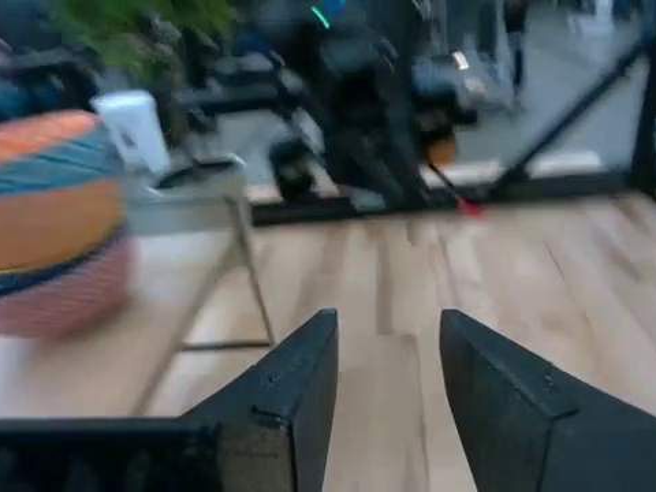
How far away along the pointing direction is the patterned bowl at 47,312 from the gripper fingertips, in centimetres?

15.0 centimetres.

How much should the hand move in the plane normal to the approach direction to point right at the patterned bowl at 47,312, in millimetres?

202 millimetres left, then 76 millimetres down.

